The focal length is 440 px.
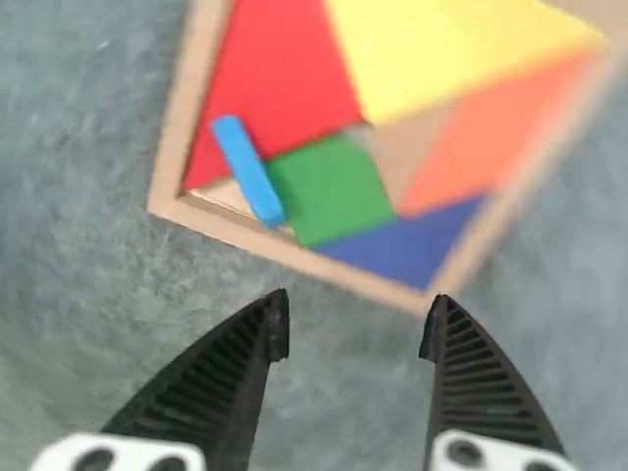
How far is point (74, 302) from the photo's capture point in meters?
0.207

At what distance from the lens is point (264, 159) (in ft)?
0.549

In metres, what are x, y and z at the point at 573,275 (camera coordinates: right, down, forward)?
(0.117, 0.020, 0.198)

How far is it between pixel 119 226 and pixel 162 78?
0.216 feet

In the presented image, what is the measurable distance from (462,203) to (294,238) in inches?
2.73

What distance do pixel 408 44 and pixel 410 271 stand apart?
0.302 feet

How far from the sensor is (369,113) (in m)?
0.159

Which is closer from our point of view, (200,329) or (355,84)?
(355,84)

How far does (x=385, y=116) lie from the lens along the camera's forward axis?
160 mm

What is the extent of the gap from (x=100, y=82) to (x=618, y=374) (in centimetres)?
27.2

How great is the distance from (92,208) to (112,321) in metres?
0.059

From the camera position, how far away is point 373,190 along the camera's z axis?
17.5 centimetres

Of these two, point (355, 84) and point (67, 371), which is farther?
point (67, 371)

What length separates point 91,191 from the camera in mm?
180

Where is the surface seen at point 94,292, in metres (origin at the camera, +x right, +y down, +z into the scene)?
(-0.098, 0.028, 0.204)

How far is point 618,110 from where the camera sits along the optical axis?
0.163 metres

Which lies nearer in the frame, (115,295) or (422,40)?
(422,40)

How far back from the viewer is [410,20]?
0.146m

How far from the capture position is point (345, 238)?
0.185m

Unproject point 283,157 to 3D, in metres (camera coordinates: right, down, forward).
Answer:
(-0.010, -0.027, 0.167)

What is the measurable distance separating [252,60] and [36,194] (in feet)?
0.343
